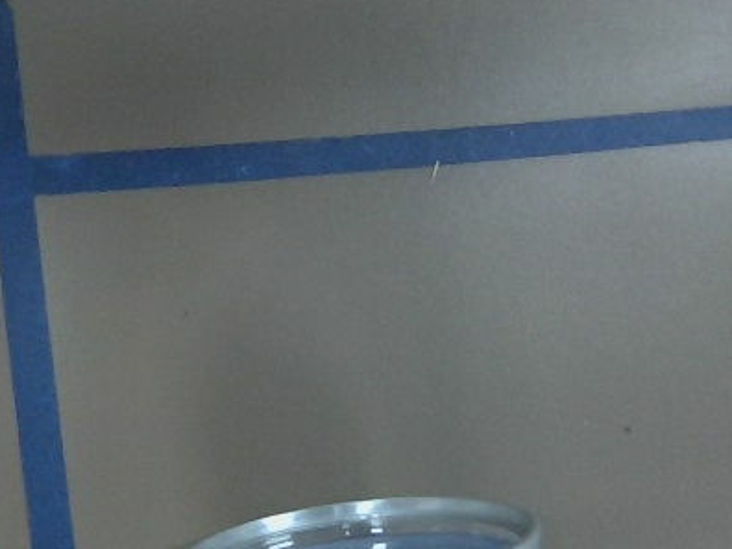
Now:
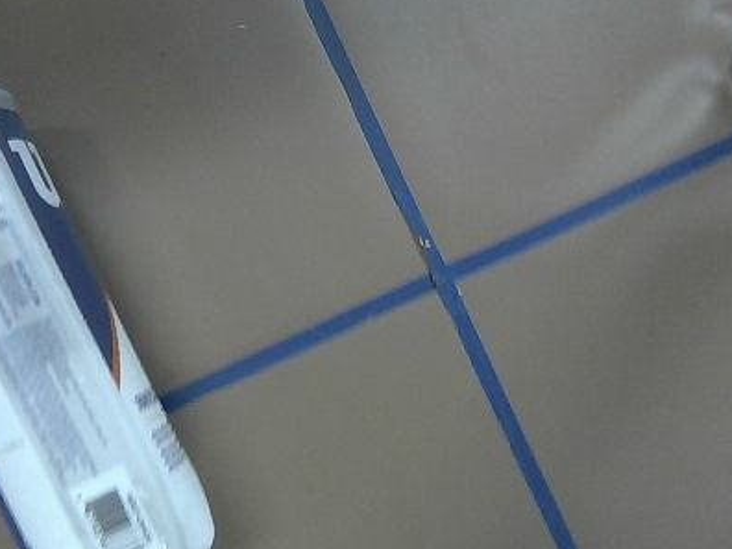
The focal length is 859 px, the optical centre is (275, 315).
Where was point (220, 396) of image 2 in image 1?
out of view
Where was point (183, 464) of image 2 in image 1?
out of view
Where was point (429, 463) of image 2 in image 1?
out of view
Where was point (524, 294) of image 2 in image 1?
out of view
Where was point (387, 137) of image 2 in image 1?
out of view
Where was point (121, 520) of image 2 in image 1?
out of view
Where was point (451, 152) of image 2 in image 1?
out of view
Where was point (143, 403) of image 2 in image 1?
out of view
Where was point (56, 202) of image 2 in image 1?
out of view
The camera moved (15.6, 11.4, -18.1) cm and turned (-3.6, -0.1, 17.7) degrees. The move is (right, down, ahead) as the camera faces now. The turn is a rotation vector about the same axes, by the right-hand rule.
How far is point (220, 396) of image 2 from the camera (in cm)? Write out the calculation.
Same point in image 1: out of view, so can't triangulate
Estimated depth: about 41.6 cm
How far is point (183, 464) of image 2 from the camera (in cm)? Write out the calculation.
Same point in image 1: out of view, so can't triangulate
Estimated depth: about 35.2 cm
